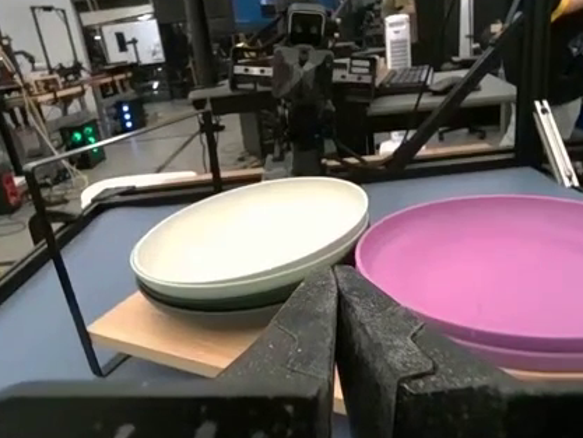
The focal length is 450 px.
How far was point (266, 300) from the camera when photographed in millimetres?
298

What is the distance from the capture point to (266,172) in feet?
2.572

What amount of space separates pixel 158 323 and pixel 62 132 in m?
5.182

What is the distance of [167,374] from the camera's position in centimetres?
36.7

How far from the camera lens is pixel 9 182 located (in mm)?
3759

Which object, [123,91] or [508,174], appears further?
[123,91]

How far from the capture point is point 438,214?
0.373m

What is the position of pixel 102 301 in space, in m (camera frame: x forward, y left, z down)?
(0.489, 0.203, 0.089)

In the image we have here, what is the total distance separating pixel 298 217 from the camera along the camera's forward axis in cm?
42.4

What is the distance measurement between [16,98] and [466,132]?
4.459 metres

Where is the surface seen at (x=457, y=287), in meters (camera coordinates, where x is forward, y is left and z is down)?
(0.296, -0.109, 0.045)

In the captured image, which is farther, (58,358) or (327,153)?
(327,153)

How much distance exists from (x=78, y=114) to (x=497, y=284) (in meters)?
5.497

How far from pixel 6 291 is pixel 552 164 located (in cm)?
75.1

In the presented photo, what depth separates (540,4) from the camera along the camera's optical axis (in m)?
0.650

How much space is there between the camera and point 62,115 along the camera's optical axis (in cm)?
493.3

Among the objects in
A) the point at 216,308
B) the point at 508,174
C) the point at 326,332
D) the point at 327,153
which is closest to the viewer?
the point at 326,332

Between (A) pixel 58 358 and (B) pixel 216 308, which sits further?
(A) pixel 58 358

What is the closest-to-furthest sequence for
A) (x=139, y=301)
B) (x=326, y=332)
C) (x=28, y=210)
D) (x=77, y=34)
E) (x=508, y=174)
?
(x=326, y=332) < (x=139, y=301) < (x=508, y=174) < (x=28, y=210) < (x=77, y=34)

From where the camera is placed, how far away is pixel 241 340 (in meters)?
0.320

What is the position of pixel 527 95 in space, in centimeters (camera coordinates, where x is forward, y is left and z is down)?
(70.5, -37.4, -19.5)

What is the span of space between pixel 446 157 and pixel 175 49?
16.311ft

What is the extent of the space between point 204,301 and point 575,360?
0.689 ft
